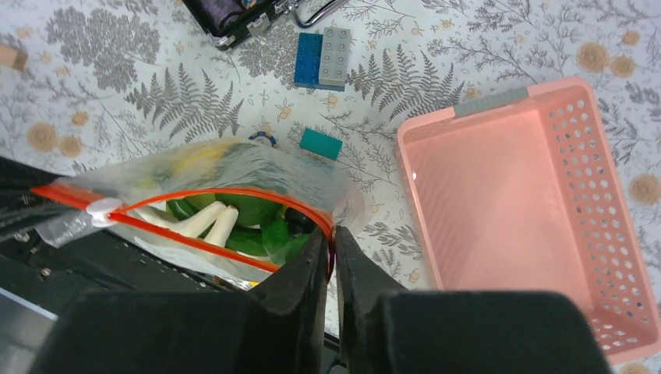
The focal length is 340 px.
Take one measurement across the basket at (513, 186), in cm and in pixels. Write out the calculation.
True size ~ 21.4 cm
Edge pixels: (427, 265), (627, 209)
Size in pixels = sqrt((627 - 427)**2 + (265 - 209)**2) = 208 px
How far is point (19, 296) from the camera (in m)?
0.432
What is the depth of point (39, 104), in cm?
44.2
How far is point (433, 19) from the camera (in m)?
0.436
